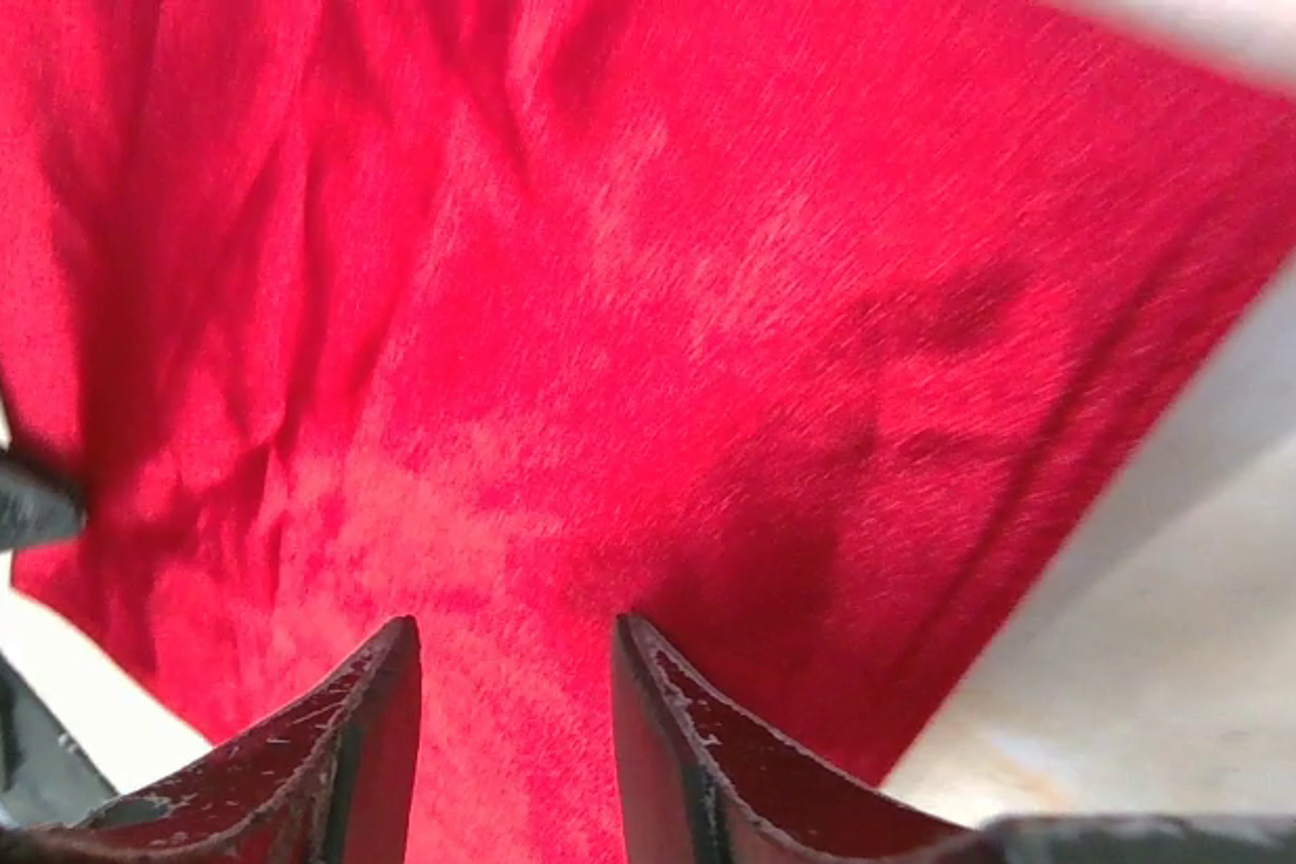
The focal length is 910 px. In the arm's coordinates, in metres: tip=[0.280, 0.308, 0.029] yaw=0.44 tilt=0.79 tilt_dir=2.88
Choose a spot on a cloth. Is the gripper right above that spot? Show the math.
Cloth: at (542, 315)
Spot straight below the gripper: (571, 598)
Offset right in the image: about -0.006 m
Offset up in the image: about 0.049 m
Image right, in the arm's axes = (cos(yaw), sin(yaw)) = (cos(0.44), sin(0.44)) = (0.905, 0.426)
Image up, in the arm's axes = (-sin(yaw), cos(yaw)) = (-0.426, 0.905)
Move = offset right * image right + offset up * image up = -0.006 * (0.905, 0.426) + 0.049 * (-0.426, 0.905) = (-0.026, 0.042) m
Goal = tip + move = (0.280, 0.308) + (-0.026, 0.042) = (0.254, 0.350) m
Length of the move = sqrt((-0.026)^2 + 0.042^2) = 0.049 m
Lined up (within 0.02 m)? 0.049 >= 0.02, so no
